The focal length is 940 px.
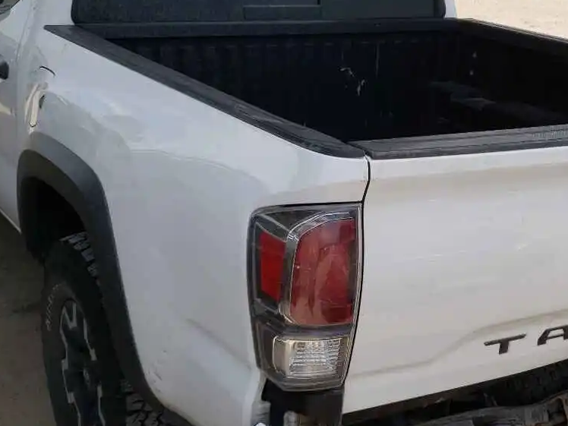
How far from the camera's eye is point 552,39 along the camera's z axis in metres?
3.76

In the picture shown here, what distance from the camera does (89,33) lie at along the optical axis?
326 centimetres

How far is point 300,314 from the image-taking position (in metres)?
1.96

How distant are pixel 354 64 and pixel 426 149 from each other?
2079 mm

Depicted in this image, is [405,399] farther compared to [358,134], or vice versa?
[358,134]

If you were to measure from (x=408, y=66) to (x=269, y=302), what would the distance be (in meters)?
2.32

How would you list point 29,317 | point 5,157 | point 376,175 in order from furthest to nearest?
point 29,317
point 5,157
point 376,175

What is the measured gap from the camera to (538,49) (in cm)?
372

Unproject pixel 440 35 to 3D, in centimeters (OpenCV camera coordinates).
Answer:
(69, -78, 411)

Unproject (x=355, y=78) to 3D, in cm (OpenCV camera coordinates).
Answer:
(30, -57, 398)

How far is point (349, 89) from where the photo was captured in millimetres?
3992

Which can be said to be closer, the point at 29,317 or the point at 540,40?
the point at 540,40

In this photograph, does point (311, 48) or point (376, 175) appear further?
point (311, 48)

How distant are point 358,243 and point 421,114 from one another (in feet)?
7.51

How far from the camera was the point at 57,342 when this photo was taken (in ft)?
10.4

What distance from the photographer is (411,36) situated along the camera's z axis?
13.3 ft

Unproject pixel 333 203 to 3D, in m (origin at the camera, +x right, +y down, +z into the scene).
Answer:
(0.10, -0.02, 1.91)

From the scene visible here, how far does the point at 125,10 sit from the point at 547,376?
2.04 meters

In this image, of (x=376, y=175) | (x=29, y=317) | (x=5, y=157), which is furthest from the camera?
(x=29, y=317)

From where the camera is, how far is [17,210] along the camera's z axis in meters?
3.58

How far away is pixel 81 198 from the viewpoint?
2.75 meters

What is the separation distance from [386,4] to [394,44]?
190mm

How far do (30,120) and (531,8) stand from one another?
18941 mm
